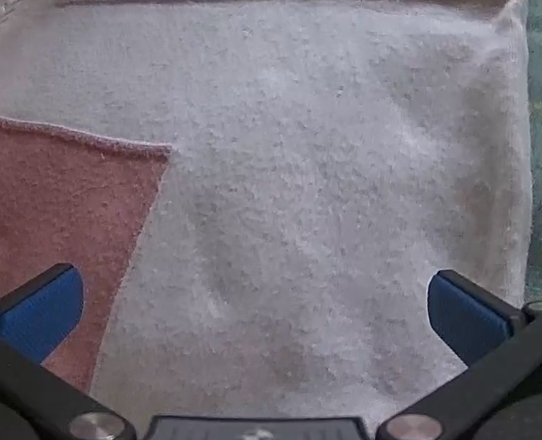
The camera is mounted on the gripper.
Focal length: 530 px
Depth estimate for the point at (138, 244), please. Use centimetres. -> About 20.9 cm.
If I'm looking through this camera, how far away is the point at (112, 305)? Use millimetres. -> That's 201 mm.
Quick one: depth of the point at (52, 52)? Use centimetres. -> Approximately 28.5 cm.
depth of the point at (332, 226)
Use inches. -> Estimated at 7.5 in.
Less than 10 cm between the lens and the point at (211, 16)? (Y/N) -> N.
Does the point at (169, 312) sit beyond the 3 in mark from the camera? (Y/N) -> Y.
